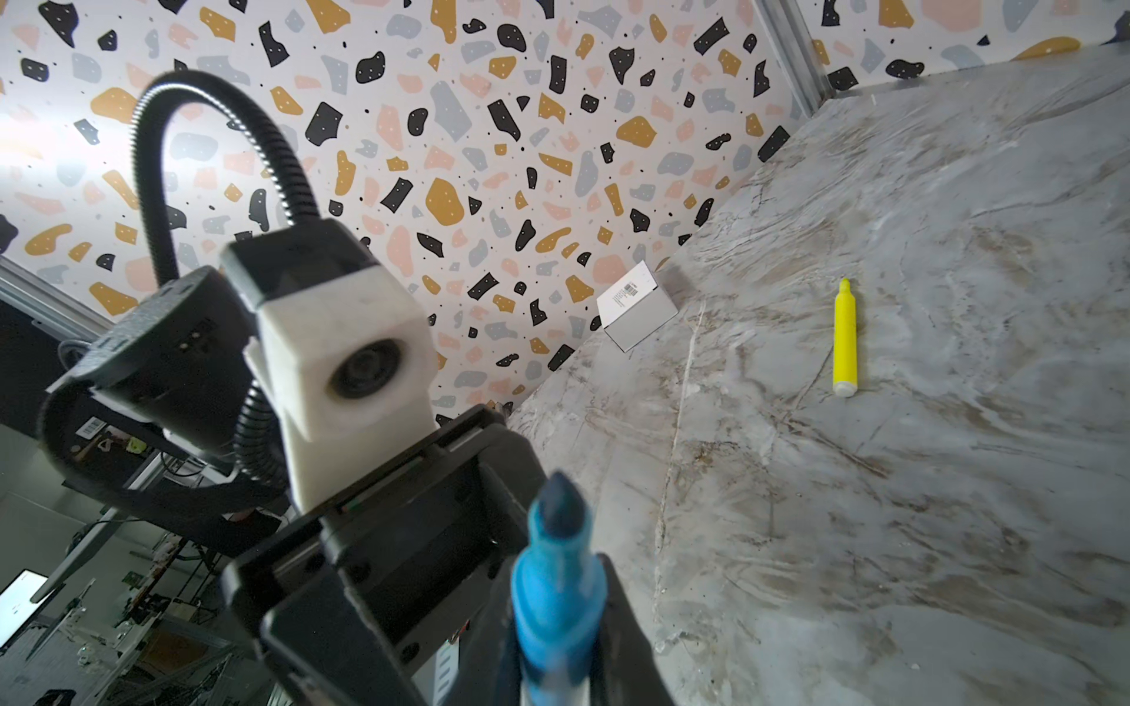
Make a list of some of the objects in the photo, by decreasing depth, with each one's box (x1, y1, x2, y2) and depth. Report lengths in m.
- white cardboard box: [597, 261, 677, 352]; 0.528 m
- yellow marker: [833, 278, 858, 398]; 0.310 m

